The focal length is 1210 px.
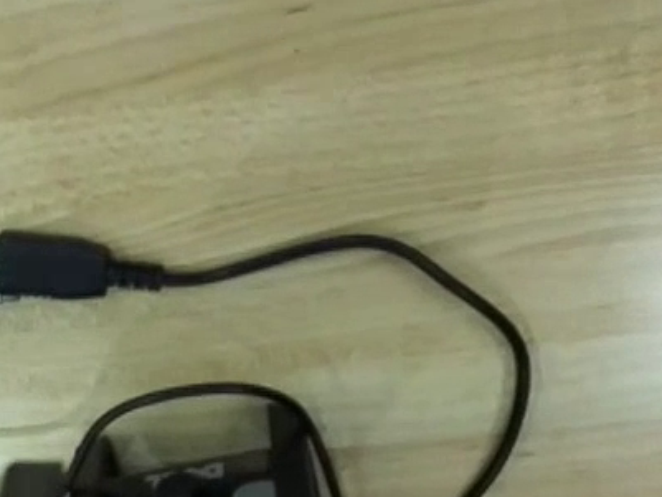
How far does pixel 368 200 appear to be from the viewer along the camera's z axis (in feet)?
1.072

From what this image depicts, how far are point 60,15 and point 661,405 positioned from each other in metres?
0.195

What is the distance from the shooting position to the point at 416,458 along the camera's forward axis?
0.349 meters

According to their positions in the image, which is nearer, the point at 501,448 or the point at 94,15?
the point at 94,15

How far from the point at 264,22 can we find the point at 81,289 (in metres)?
0.083

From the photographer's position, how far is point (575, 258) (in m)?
0.335

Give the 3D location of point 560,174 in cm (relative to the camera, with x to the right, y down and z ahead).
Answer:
(5.9, -1.9, 32.9)

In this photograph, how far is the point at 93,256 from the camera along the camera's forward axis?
315 mm

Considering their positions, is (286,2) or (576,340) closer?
(286,2)

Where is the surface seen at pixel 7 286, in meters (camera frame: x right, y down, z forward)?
(-0.086, 0.010, 0.315)

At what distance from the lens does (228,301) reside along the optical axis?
0.331 m

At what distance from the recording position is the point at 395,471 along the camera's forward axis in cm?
35.0

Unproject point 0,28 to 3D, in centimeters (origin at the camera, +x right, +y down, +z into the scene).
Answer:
(-8.4, -5.6, 30.7)

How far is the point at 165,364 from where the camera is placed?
33.5cm

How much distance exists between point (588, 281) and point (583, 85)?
5.2 cm

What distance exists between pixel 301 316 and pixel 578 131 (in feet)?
0.281

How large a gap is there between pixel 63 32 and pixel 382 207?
0.094 metres

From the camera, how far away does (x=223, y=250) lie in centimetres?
32.7

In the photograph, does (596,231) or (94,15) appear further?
(596,231)

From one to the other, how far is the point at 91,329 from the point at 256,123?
0.238ft

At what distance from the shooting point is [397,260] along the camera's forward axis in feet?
1.087
